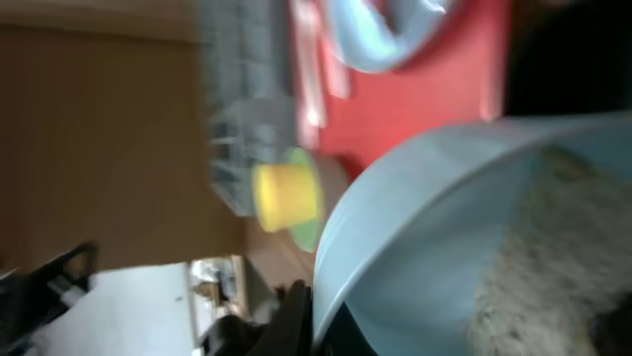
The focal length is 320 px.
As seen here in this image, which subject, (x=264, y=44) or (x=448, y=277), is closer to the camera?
(x=448, y=277)

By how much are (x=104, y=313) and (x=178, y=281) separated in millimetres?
468

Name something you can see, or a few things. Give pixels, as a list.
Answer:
- bowl (434, 207)

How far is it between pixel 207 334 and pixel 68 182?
704mm

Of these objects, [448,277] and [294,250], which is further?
[294,250]

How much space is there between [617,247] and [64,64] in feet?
3.895

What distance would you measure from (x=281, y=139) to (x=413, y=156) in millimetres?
376

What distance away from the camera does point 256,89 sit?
44.9 centimetres

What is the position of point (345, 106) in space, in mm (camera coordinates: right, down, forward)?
(35, -77, 350)

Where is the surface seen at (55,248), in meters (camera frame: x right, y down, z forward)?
(-0.739, 0.206, 0.911)

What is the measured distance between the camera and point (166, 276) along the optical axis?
2.092 m

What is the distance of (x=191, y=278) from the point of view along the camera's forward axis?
7.017 ft

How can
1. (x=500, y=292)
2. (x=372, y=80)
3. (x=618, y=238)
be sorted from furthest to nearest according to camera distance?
1. (x=372, y=80)
2. (x=500, y=292)
3. (x=618, y=238)

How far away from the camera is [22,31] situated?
2.863 ft

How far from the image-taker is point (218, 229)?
104.7 cm

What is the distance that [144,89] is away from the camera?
968mm

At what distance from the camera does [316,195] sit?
341 mm

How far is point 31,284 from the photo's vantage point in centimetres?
39.2
